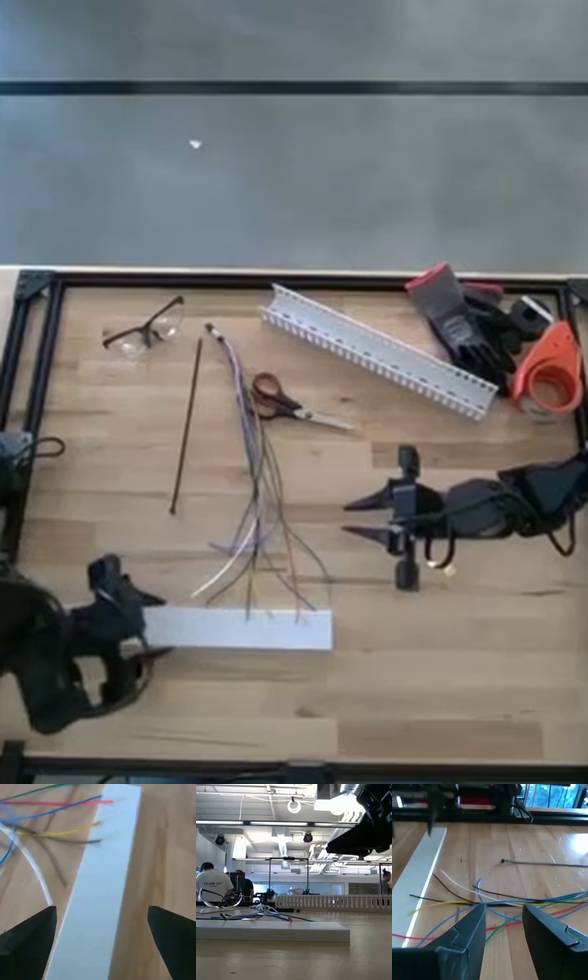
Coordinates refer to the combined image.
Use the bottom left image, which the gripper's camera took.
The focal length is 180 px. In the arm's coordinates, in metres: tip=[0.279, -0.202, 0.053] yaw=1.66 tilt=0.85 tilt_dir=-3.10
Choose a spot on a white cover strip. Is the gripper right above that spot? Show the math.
White cover strip: pixel (100, 893)
Going straight down, the gripper lands at: (92, 935)
Offset right in the picture ≈ 0.009 m
Offset up in the picture ≈ 0.043 m
Picture right, in the arm's axes = (cos(yaw), sin(yaw)) = (cos(1.66), sin(1.66)) = (-0.089, 0.996)
Picture up, in the arm's axes = (-sin(yaw), cos(yaw)) = (-0.996, -0.089)
Move = offset right × picture right + offset up × picture up = 0.009 × (-0.089, 0.996) + 0.043 × (-0.996, -0.089) = (-0.044, 0.005) m
Target = tip + move = (0.279, -0.202) + (-0.044, 0.005) = (0.235, -0.197) m
Distance to move = √((-0.044)² + 0.005²) = 0.044 m
Lined up (within 0.02 m)? 0.044 ≥ 0.02, so no
